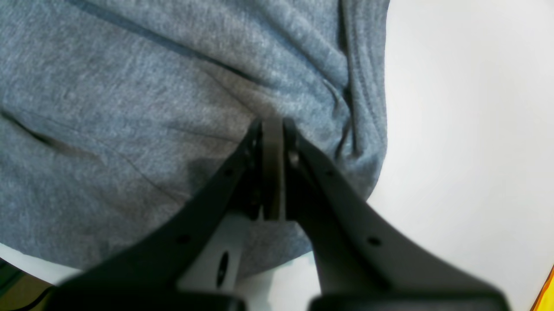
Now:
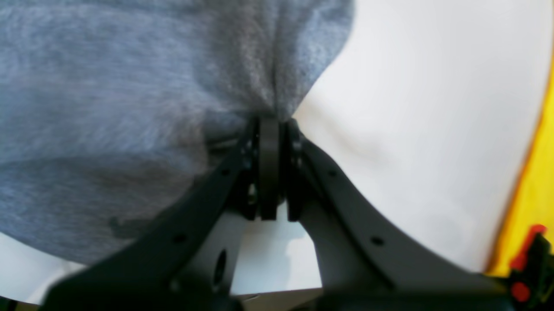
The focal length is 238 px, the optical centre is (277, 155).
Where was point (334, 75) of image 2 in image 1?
[433, 163]
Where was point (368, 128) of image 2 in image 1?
[445, 213]
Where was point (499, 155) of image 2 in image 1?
[537, 269]
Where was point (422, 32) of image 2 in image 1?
[503, 151]
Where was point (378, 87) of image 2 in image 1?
[462, 182]
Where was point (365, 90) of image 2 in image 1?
[452, 181]
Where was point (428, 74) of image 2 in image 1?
[500, 184]
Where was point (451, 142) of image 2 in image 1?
[504, 245]
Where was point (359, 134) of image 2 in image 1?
[436, 216]
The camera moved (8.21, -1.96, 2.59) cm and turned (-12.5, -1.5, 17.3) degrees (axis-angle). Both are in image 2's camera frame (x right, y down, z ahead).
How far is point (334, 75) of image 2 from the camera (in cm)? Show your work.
In image 1: (433, 163)
Lens distortion: small
Corrected for the turn = (433, 163) rotated by (12.5, 1.5, -17.3) degrees = (435, 60)
Shift in x = 435 − 334 = 101 px
Pixels from centre = 435 − 277 = 158 px
Depth = (focal length × move right − pixels from centre × move ahead) / shift = (238 × 8.21 − 158 × 2.59) / 101 = (1953.98 − 409.22) / 101 = 1544.76 / 101 = 15.3 cm
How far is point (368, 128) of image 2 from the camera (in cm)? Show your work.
In image 1: (445, 213)
Lens distortion: small
Corrected for the turn = (445, 213) rotated by (12.5, 1.5, -17.3) degrees = (455, 108)
Shift in x = 455 − 368 = 87 px
Pixels from centre = 455 − 277 = 178 px
Depth = (focal length × move right − pixels from centre × move ahead) / shift = (238 × 8.21 − 178 × 2.59) / 87 = (1953.98 − 461.02) / 87 = 1492.96 / 87 = 17.2 cm
